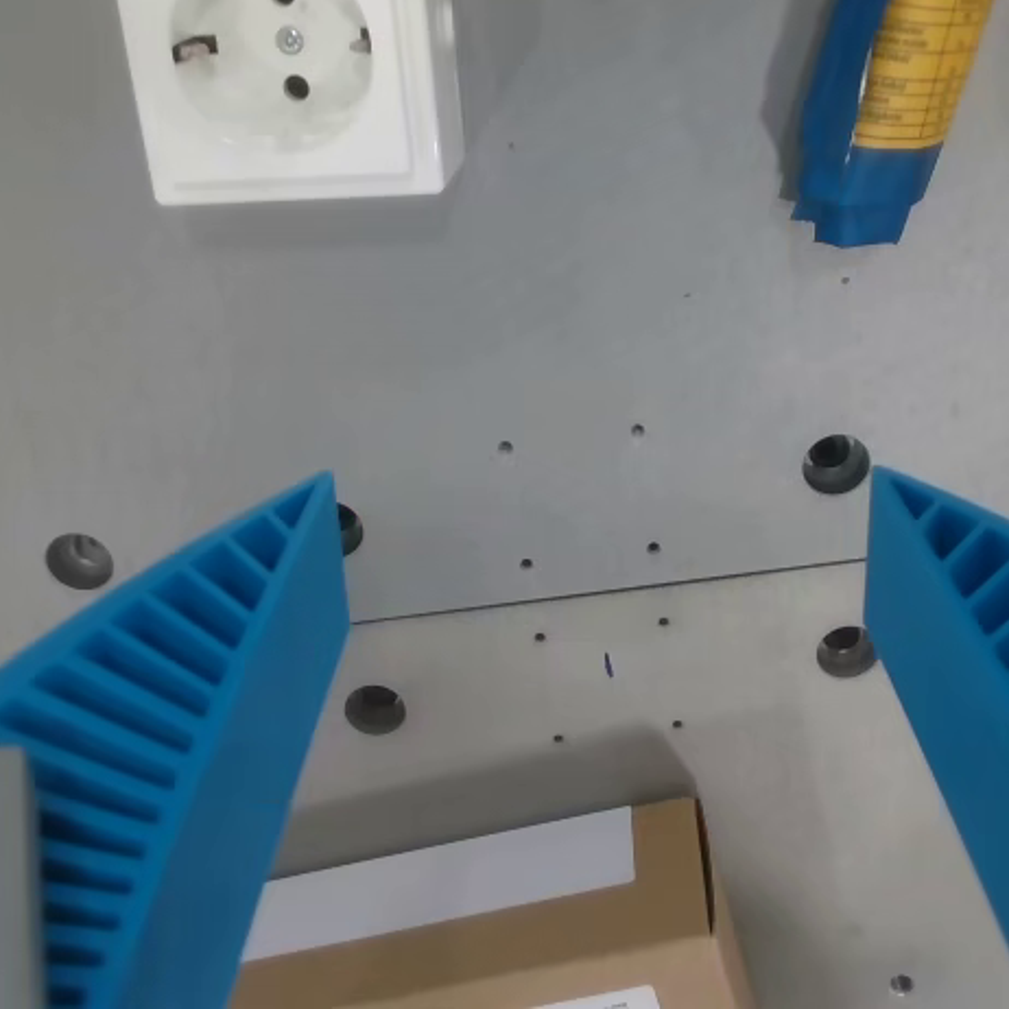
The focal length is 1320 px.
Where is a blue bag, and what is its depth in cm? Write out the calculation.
Location: (883, 95)
Edges: (811, 68), (952, 115)
Size in the image = √((952 - 811)² + (115 - 68)²) = 149 px
Actual size ≈ 3.3 cm
Distance from the camera = focal length · actual size / size in the image = 1320 · 3.3 / 149 = 29.2 cm
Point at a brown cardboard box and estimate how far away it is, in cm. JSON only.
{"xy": [553, 922], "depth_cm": 36.5}
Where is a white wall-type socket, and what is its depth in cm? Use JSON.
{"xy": [285, 77], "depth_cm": 28.4}
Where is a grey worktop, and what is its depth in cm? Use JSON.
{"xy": [616, 333], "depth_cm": 34.4}
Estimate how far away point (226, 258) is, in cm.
33.3
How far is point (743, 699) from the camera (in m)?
0.395
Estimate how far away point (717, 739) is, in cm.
40.1
